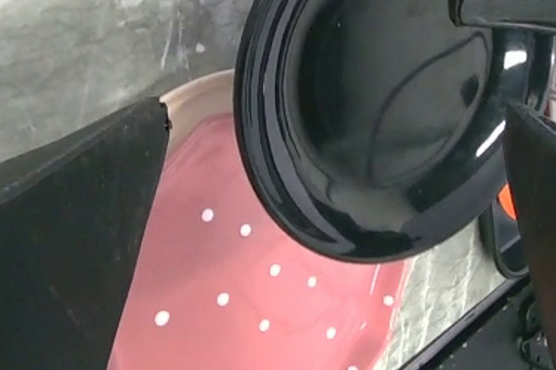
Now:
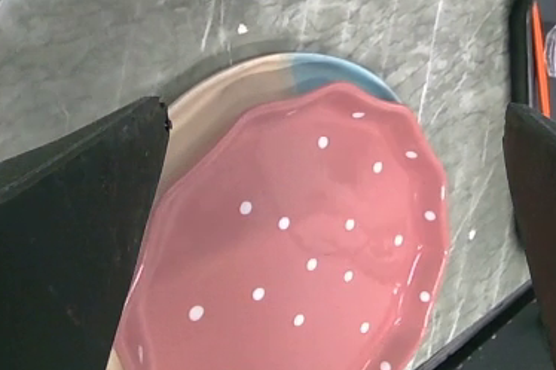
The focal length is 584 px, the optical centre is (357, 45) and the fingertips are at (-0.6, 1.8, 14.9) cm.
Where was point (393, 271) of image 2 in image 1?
[357, 277]
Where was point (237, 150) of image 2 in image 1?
[198, 159]
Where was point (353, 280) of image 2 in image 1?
[316, 285]
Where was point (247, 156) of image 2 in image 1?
[208, 164]
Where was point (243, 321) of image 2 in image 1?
[208, 326]
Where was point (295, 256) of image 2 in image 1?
[257, 262]
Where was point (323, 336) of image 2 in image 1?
[289, 341]
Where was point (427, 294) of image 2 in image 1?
[390, 299]
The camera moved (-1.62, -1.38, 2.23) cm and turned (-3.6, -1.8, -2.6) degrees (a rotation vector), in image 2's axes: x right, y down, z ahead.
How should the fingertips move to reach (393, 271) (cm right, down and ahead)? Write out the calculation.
Same point in image 1: (357, 277)
Lens distortion: small
Corrected for the turn = (357, 277) rotated by (3.6, 1.8, 2.6) degrees = (366, 236)
Disparity in y = 236 - 271 = -35 px
Pixels from centre = 236 - 45 = 191 px
Depth = (focal length * move down - pixels from centre * move ahead) / disparity = (584 * (-1.38) - 191 * 2.23) / (-35) = (-805.92 - 425.93) / (-35) = -1231.85 / (-35) = 35.2 cm
Right of the camera = (x - centre x) * depth / focal length = (393 - 357) * 35.2 / 584 = 2.2 cm
Down from the camera = (y - centre y) * depth / focal length = (271 - 45) * 35.2 / 584 = 13.6 cm
Offset = (right, down, depth) - fingertips = (2.2, 13.6, 35.2) - (-0.6, 1.8, 14.9) = (2.8, 11.8, 20.3) cm
Would the fingertips close on that exact spot? no
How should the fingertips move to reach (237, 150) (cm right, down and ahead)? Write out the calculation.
Same point in image 1: (198, 159)
Lens distortion: small
Corrected for the turn = (198, 159) rotated by (3.6, 1.8, 2.6) degrees = (215, 114)
Disparity in y = 114 - 150 = -36 px
Pixels from centre = 114 - 45 = 69 px
Depth = (focal length * move down - pixels from centre * move ahead) / disparity = (584 * (-1.38) - 69 * 2.23) / (-36) = (-805.92 - 153.87) / (-36) = -959.79 / (-36) = 26.7 cm
Right of the camera = (x - centre x) * depth / focal length = (237 - 357) * 26.7 / 584 = -5.5 cm
Down from the camera = (y - centre y) * depth / focal length = (150 - 45) * 26.7 / 584 = 4.8 cm
Offset = (right, down, depth) - fingertips = (-5.5, 4.8, 26.7) - (-0.6, 1.8, 14.9) = (-4.9, 3.0, 11.8) cm
Would the fingertips close on that exact spot? no
